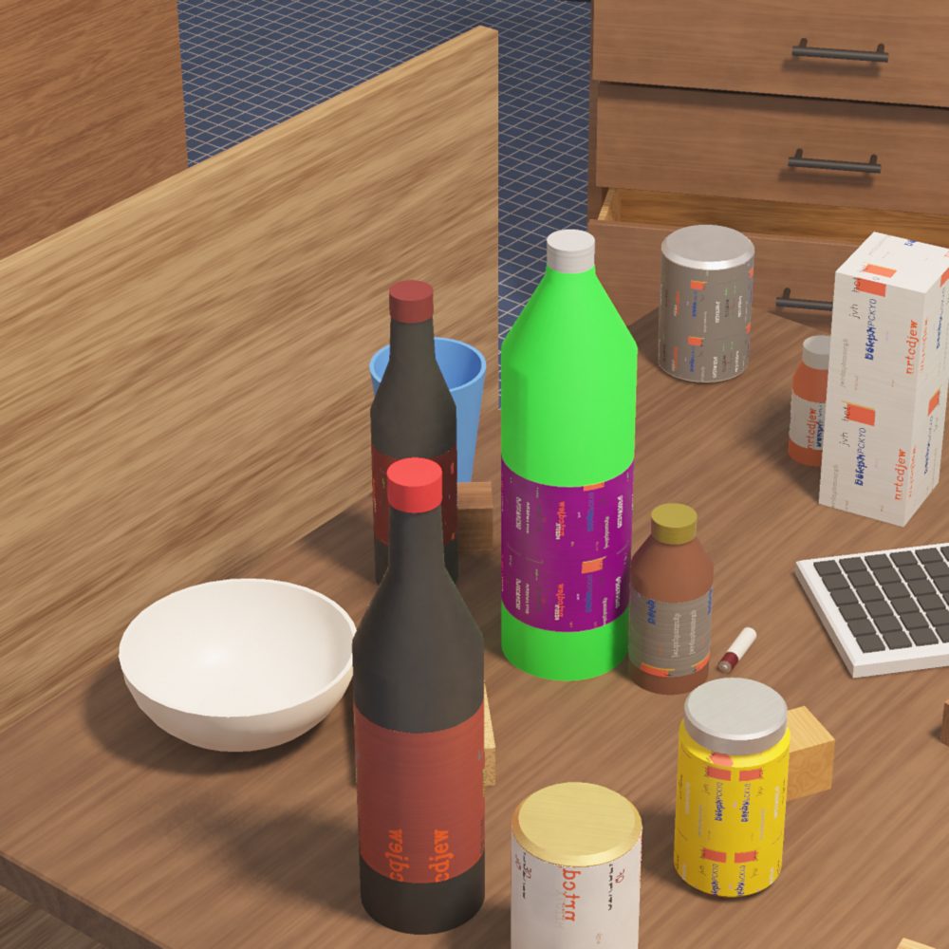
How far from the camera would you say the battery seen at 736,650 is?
Depth: 1.84 m.
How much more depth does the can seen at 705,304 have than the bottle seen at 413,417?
Just about 0.29 m.
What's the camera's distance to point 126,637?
Estimated at 1.78 m.
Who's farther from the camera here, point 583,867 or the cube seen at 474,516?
That's the cube seen at 474,516.
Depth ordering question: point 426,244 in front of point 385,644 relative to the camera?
Nope
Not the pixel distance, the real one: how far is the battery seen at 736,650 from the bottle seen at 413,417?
It's about 0.27 m.
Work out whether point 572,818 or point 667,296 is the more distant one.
It's point 667,296.
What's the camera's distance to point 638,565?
It's 1.79 m away.
